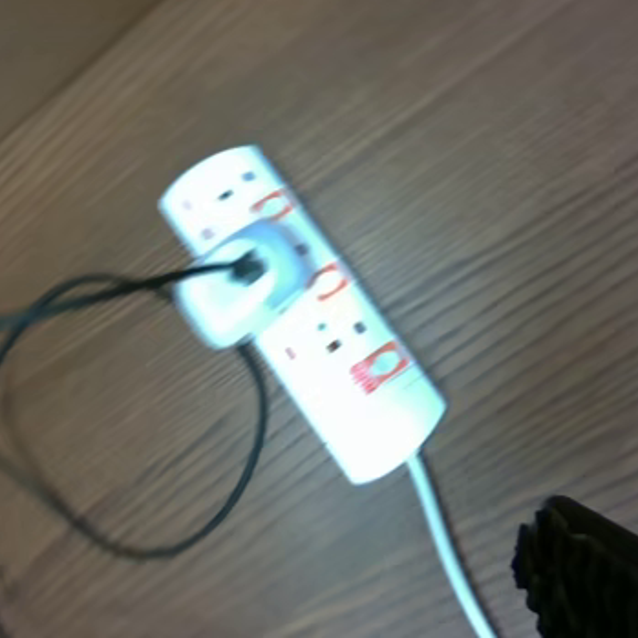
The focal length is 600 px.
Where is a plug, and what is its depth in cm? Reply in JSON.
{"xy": [233, 302], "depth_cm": 31.6}
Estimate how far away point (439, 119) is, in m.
0.345
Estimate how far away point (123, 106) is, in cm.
40.5
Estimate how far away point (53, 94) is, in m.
0.422
